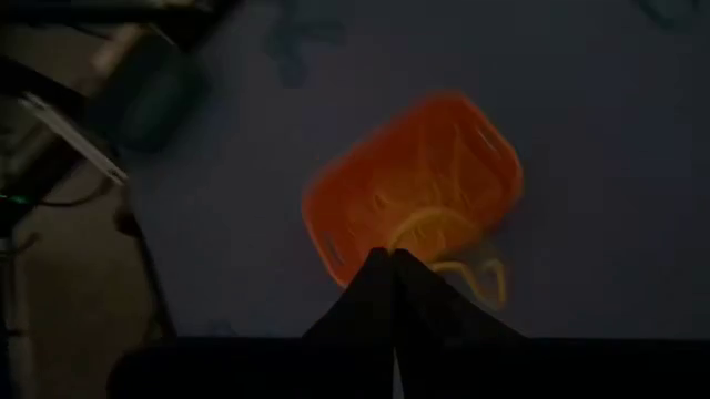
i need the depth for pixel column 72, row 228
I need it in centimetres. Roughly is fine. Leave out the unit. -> 196
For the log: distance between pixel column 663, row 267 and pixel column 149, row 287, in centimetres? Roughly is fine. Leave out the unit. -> 50
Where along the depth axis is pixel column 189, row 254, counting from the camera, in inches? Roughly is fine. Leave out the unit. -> 16
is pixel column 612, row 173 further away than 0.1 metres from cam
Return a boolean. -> True
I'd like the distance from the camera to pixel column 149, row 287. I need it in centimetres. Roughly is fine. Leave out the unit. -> 43
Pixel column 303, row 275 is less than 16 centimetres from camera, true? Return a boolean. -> False
